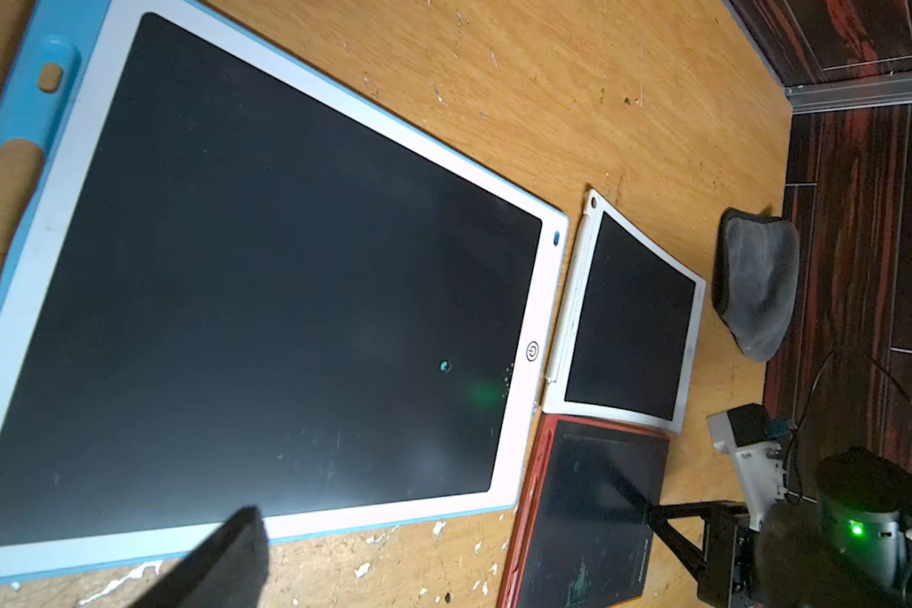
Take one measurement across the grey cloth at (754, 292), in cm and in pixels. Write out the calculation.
True span ≈ 17.7 cm
Opposite edges: (749, 357), (760, 217)
Span in pixels = √((760 − 749)² + (357 − 217)²) = 140 px
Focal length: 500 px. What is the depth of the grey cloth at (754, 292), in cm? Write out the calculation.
Depth = focal length × true span ÷ span in pixels = 500 × 17.7 ÷ 140 = 63.2 cm
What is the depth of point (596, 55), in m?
0.396
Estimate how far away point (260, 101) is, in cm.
20.8
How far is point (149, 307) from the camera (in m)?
0.183
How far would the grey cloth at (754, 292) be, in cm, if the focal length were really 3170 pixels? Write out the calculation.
Depth = focal length × true span ÷ span in pixels = 3170 × 17.7 ÷ 140 = 400.8 cm
